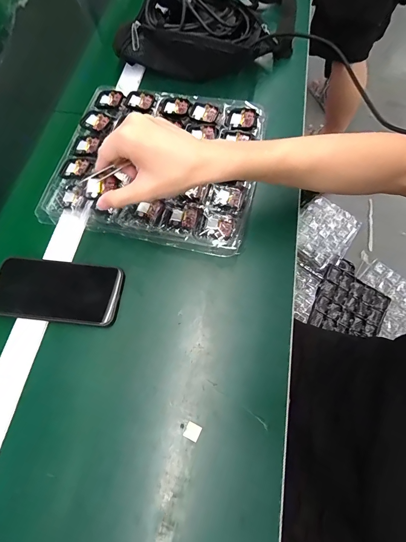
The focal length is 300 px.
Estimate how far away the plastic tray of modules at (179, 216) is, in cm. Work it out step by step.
Opposite edges: (63, 152), (255, 188)
Actual span ≈ 29.4 cm
Apparent span = √((255 − 63)² + (188 − 152)²) = 195 px
Depth = focal length × actual span ÷ apparent span = 300 × 29.4 ÷ 195 = 45.2 cm
